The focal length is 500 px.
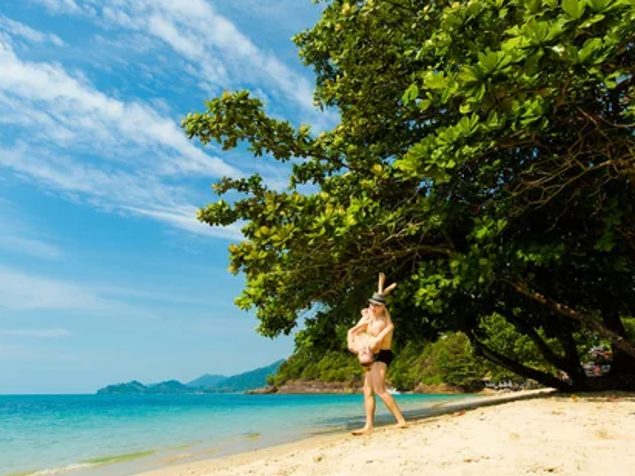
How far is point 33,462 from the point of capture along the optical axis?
493 inches

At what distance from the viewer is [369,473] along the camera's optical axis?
14.0 ft

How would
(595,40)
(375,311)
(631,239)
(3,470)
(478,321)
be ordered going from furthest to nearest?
(478,321)
(3,470)
(631,239)
(375,311)
(595,40)

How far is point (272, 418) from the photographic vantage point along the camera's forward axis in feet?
86.6

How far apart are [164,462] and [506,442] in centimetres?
823

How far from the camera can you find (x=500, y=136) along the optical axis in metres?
6.91

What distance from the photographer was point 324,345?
13.2 metres

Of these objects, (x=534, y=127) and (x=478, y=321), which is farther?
(x=478, y=321)

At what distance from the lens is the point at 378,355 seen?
770cm

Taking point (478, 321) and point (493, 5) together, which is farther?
point (478, 321)

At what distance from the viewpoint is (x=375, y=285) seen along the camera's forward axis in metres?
10.9

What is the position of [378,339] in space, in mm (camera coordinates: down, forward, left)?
(1502, 7492, -899)

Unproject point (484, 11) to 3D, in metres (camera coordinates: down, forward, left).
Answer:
(-2.88, 6.41, -2.13)

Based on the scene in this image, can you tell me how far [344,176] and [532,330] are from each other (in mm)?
6452

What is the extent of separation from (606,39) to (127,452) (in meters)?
14.3

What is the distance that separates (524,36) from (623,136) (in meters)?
3.60

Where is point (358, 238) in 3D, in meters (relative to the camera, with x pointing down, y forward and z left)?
(0.00, 8.78, -0.71)

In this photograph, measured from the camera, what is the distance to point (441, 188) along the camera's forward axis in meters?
8.96

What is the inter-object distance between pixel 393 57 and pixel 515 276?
16.3ft

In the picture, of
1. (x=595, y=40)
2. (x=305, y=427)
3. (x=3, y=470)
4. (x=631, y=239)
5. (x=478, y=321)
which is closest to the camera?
(x=595, y=40)

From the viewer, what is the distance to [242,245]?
30.6 ft

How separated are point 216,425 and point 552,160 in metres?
19.8

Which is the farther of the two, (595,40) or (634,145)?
(634,145)
